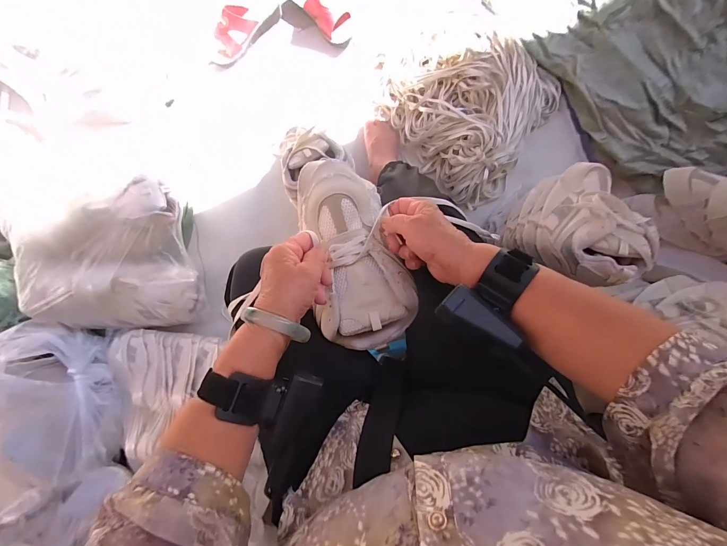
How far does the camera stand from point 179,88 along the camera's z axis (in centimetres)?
88.3

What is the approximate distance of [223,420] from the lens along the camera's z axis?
0.245 meters

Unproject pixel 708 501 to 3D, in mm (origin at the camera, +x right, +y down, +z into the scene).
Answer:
(193, 128, 179)

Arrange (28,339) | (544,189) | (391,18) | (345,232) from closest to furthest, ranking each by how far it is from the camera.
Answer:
(345,232), (544,189), (28,339), (391,18)

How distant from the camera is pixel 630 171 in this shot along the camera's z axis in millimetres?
717

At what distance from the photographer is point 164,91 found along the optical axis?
862 mm

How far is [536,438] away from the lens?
0.874 feet

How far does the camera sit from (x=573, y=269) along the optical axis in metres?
0.445

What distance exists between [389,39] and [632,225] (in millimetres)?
706

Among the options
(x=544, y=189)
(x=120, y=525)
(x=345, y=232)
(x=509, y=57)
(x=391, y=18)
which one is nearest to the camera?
(x=120, y=525)

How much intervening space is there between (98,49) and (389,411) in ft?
3.732

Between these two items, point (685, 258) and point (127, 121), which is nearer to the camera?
point (685, 258)

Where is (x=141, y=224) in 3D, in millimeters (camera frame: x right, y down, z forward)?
(-469, -102, 677)

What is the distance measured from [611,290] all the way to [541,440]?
50.5cm

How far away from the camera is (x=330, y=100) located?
88.3cm

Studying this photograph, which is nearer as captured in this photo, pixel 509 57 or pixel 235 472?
pixel 235 472

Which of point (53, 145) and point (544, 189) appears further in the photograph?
point (53, 145)

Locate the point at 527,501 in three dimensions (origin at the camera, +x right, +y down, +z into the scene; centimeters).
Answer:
(9.4, 13.2, 18.4)

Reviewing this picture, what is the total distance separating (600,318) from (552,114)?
0.718m

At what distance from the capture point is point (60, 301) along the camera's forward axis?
68.5cm

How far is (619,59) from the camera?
74.5cm

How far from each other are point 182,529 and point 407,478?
0.147 metres

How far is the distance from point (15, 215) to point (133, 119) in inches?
13.68
